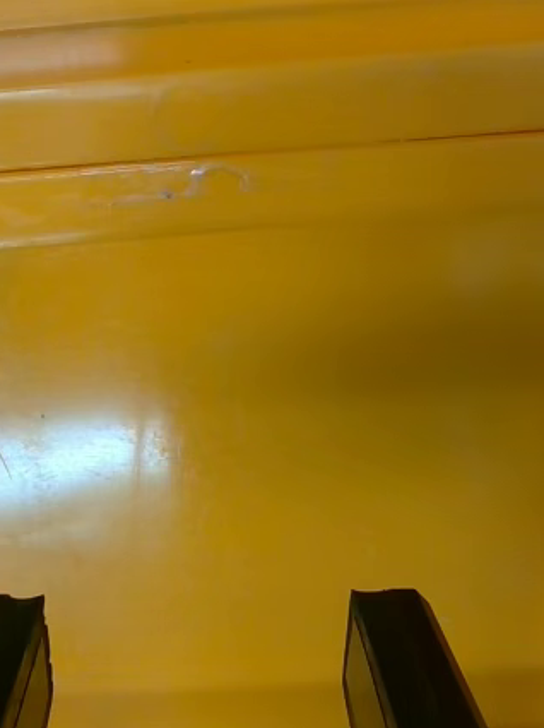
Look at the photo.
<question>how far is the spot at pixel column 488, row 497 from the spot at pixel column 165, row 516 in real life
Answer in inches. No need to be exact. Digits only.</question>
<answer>5</answer>
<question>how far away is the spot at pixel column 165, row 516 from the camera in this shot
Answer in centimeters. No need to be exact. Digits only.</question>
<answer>25</answer>
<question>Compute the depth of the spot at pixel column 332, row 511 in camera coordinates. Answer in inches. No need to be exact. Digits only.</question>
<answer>10</answer>
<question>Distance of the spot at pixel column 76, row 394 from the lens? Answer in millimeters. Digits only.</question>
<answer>217</answer>
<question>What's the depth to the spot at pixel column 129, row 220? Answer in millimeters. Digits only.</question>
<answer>122</answer>
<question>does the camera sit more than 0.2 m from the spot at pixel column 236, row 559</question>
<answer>Yes.</answer>
